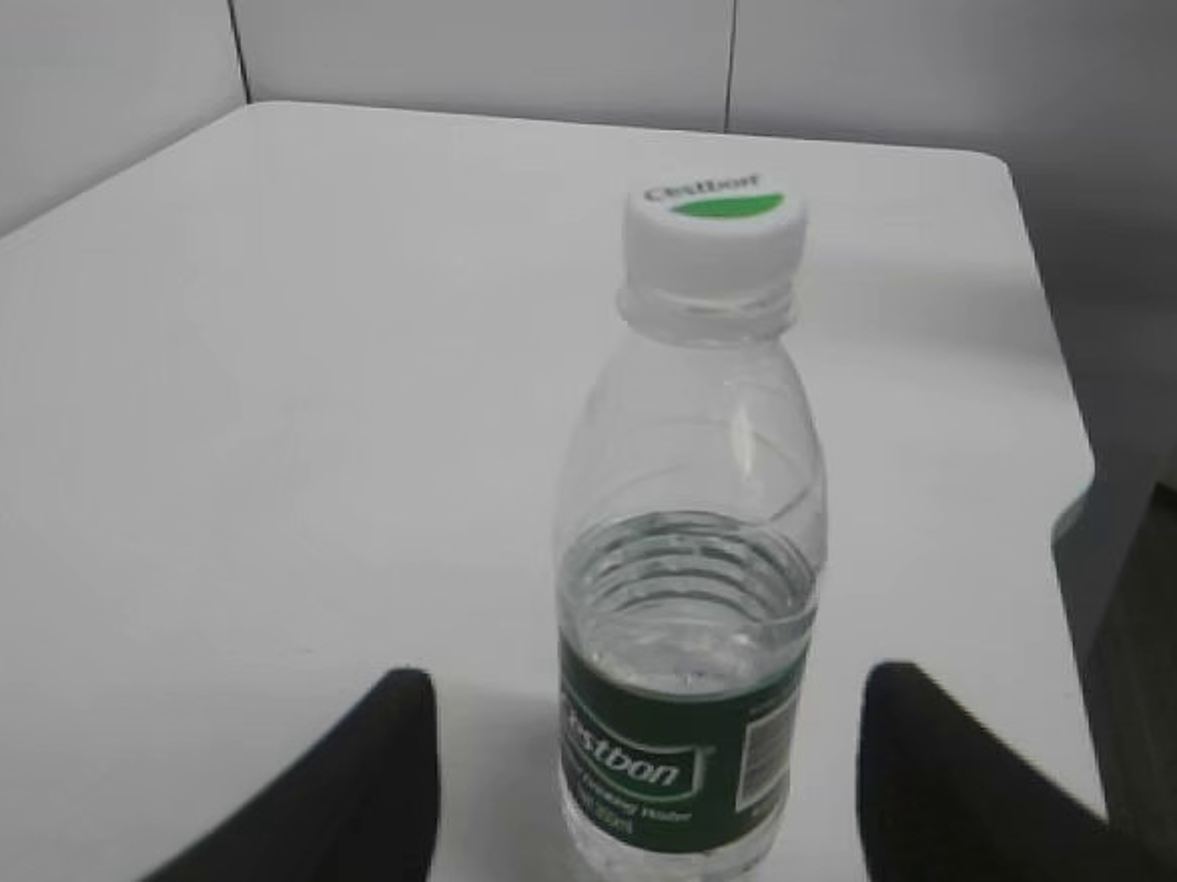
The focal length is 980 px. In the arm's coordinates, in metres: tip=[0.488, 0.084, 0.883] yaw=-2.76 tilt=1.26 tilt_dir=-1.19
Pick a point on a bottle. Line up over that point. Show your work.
Bottle: pixel (690, 680)
Spot straight below the gripper: below the image
Error right in the image ≈ 0.010 m
Error up in the image ≈ 0.054 m
Image right, in the arm's axes = (cos(yaw), sin(yaw)) = (cos(-2.76), sin(-2.76)) = (-0.928, -0.372)
Image up, in the arm's axes = (-sin(yaw), cos(yaw)) = (0.372, -0.928)
Move = error right * image right + error up * image up = 0.010 * (-0.928, -0.372) + 0.054 * (0.372, -0.928) = (0.011, -0.054) m
Goal = tip + move = (0.488, 0.084) + (0.011, -0.054) = (0.499, 0.030) m
Distance to move = sqrt(0.011^2 + (-0.054)^2) = 0.055 m
Lined up to begin with (within 0.02 m)? 0.055 >= 0.02, so no
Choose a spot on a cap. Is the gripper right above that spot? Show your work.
Cap: pixel (718, 229)
Spot straight below the gripper: below the image
Error right in the image ≈ 0.011 m
Error up in the image ≈ 0.074 m
Image right, in the arm's axes = (cos(yaw), sin(yaw)) = (cos(-2.76), sin(-2.76)) = (-0.928, -0.372)
Image up, in the arm's axes = (-sin(yaw), cos(yaw)) = (0.372, -0.928)
Move = error right * image right + error up * image up = 0.011 * (-0.928, -0.372) + 0.074 * (0.372, -0.928) = (0.017, -0.073) m
Goal = tip + move = (0.488, 0.084) + (0.017, -0.073) = (0.505, 0.011) m
Distance to move = sqrt(0.017^2 + (-0.073)^2) = 0.075 m
Lined up (within 0.02 m)? 0.075 >= 0.02, so no
